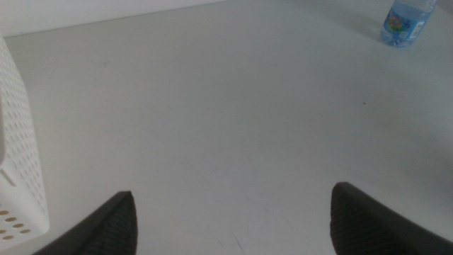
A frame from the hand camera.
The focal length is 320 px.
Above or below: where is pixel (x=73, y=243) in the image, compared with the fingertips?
below
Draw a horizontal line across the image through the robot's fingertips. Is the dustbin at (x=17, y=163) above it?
yes
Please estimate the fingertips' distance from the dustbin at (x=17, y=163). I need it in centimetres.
roughly 26.5 cm
